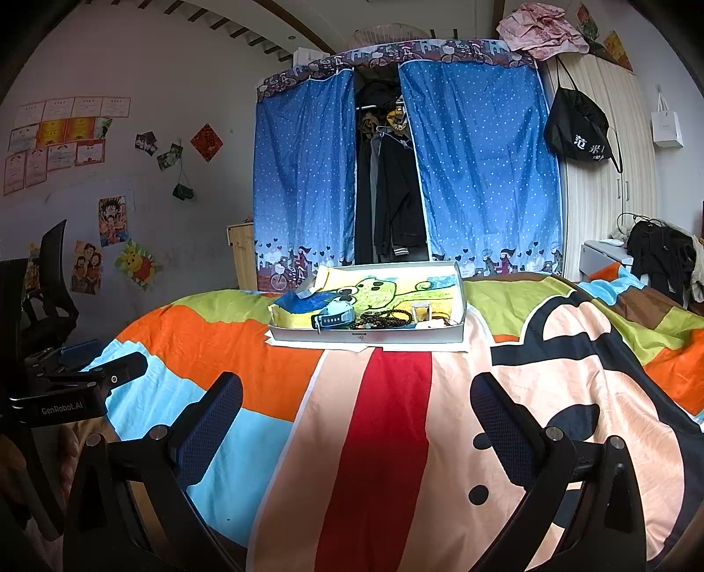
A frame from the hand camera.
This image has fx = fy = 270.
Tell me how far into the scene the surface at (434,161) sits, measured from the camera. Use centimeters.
106.9 centimeters
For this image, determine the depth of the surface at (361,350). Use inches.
17.1 inches
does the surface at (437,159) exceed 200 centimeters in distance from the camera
no
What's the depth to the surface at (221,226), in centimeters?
251.4 centimeters
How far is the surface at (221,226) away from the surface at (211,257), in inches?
13.7 inches
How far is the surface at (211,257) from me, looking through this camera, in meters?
2.434 meters
